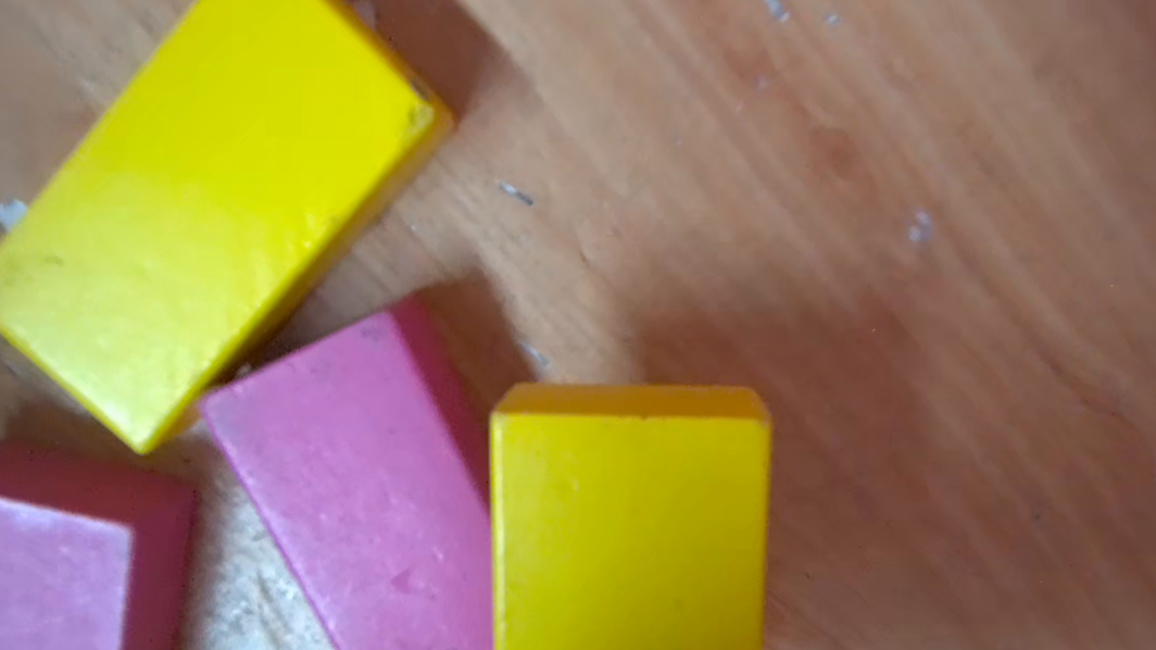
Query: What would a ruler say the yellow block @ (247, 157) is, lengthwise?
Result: I'd say 5.8 cm.
